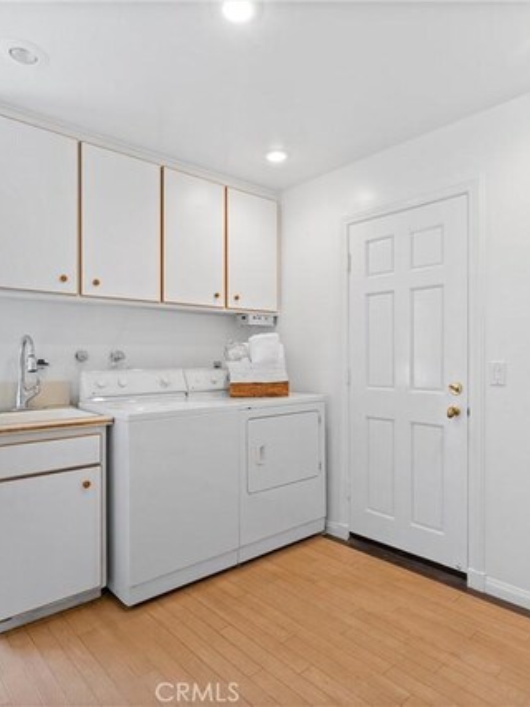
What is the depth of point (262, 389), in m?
2.93
